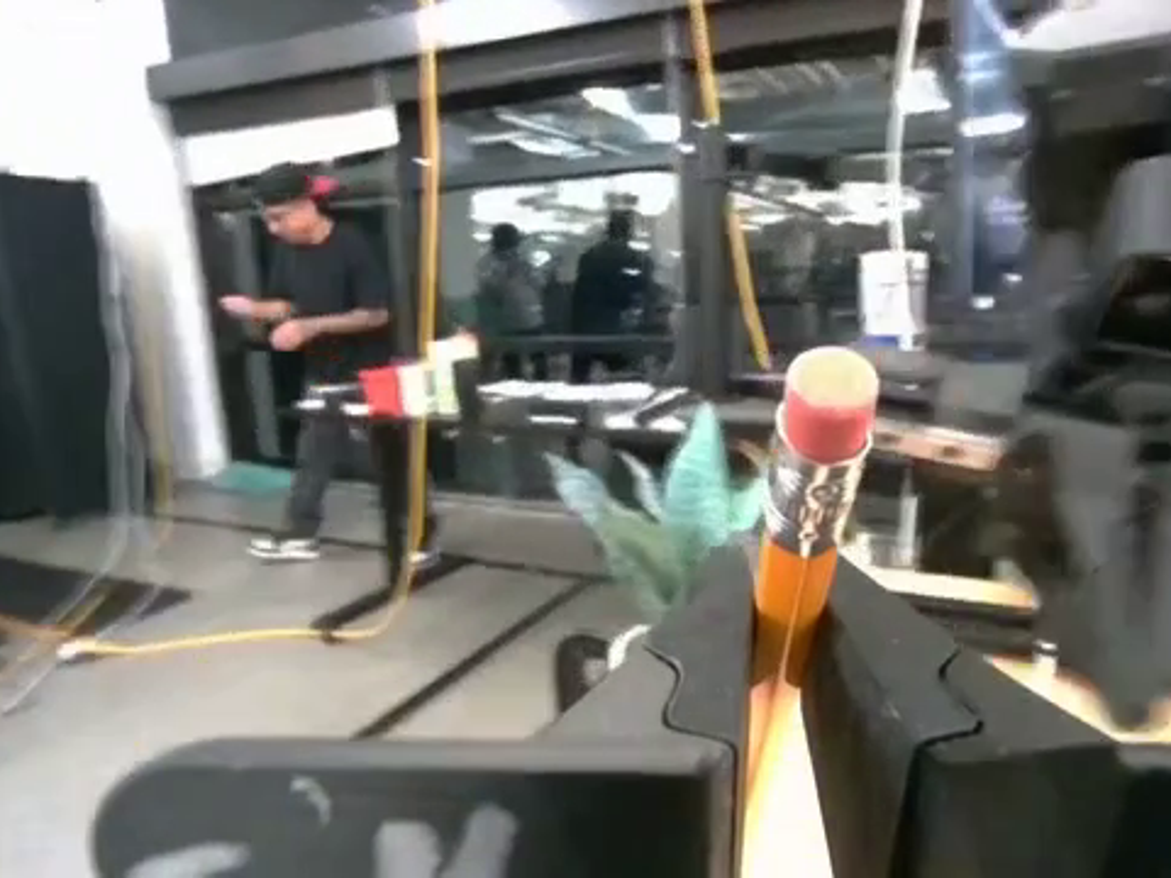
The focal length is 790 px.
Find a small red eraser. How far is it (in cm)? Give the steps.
Location: (830, 381)
Endpoints: (821, 461), (837, 348)
Size in pixels = √((837 − 821)² + (461 − 348)²) = 114 px
Real size ≈ 1.0 cm
Depth = focal length × real size / size in pixels = 790 × 1.0 / 114 = 6.9 cm
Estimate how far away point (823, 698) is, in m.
0.085
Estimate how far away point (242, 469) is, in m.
4.402
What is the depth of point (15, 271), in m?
3.502
